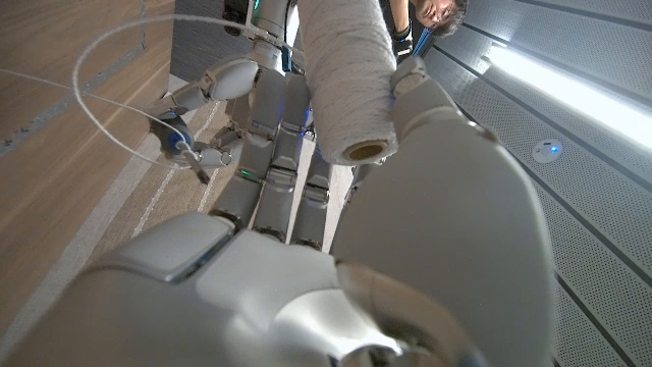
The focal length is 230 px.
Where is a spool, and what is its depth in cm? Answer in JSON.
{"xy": [350, 70], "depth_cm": 11.1}
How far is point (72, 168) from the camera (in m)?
0.398
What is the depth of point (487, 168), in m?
0.061
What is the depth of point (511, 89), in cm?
124.8
